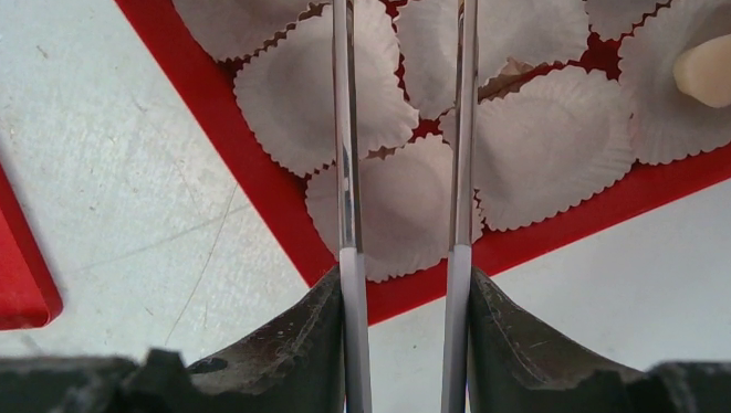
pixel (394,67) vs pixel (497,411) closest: Pixel (497,411)
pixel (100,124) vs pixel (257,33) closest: Pixel (257,33)
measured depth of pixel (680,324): 11 inches
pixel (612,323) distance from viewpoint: 11 inches
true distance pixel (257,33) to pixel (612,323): 10 inches
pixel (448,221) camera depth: 10 inches
